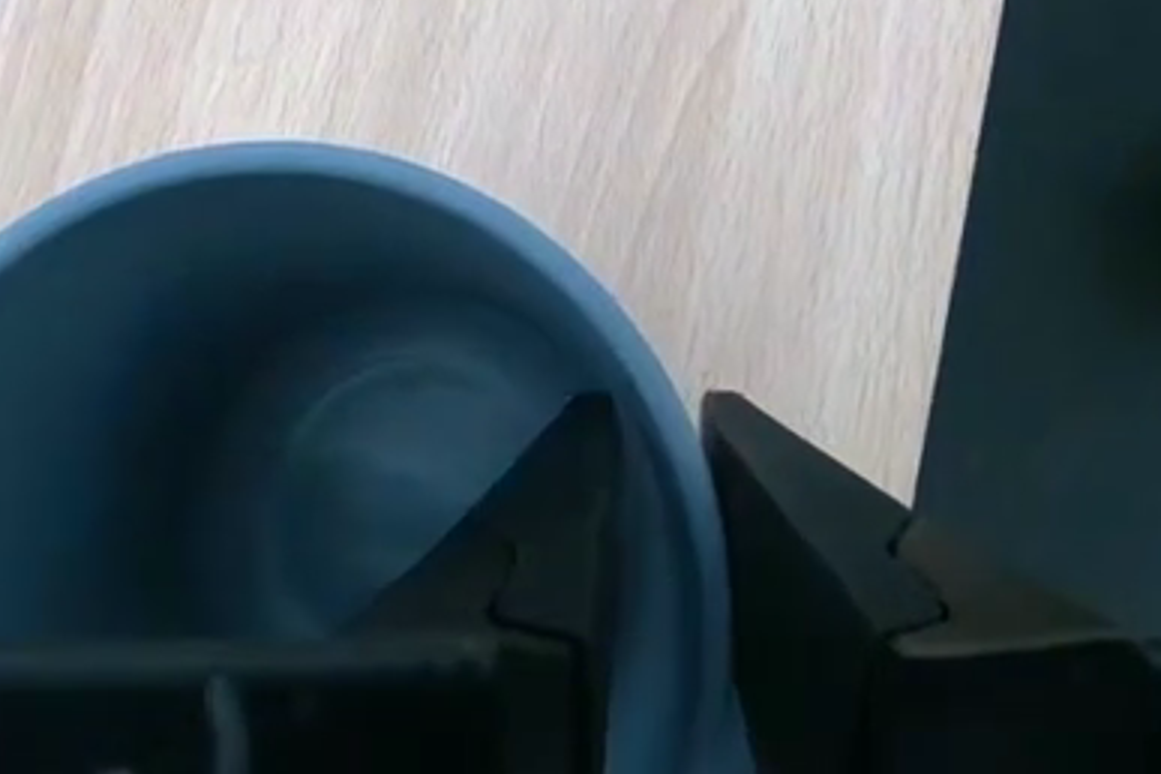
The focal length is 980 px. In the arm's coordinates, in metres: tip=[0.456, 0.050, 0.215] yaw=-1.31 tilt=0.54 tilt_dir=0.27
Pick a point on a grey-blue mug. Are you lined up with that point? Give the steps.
Grey-blue mug: pixel (250, 478)
Spot straight below the gripper: (661, 442)
Error right in the picture ≈ -0.059 m
Error up in the picture ≈ -0.004 m
Picture right, in the arm's axes = (cos(yaw), sin(yaw)) = (cos(-1.31), sin(-1.31)) = (0.258, -0.966)
Picture up, in the arm's axes = (-sin(yaw), cos(yaw)) = (0.966, 0.258)
Move = error right × picture right + error up × picture up = -0.059 × (0.258, -0.966) + (-0.004) × (0.966, 0.258) = (-0.019, 0.056) m
New position = tip + move = (0.456, 0.050) + (-0.019, 0.056) = (0.437, 0.106) m
Distance to move = √((-0.019)² + 0.056²) = 0.059 m
Lined up (within 0.02 m)? 0.059 ≥ 0.02, so no
